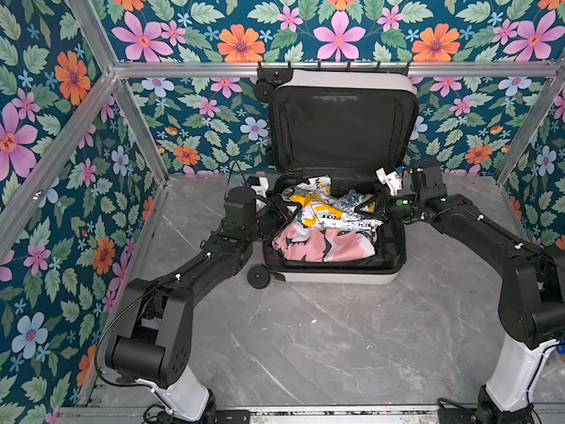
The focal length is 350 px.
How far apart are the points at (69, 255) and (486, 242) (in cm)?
88.2
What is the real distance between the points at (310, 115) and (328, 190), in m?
0.258
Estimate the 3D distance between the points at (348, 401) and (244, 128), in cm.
80.8
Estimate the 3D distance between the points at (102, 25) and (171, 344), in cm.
81.9
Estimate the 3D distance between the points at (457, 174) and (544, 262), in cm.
76.3
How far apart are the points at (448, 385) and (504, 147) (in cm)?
77.5
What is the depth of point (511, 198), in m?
1.212
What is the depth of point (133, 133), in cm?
108.2
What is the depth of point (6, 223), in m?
0.613
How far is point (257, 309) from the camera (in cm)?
92.5
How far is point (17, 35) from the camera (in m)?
0.675
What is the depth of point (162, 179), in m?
1.235
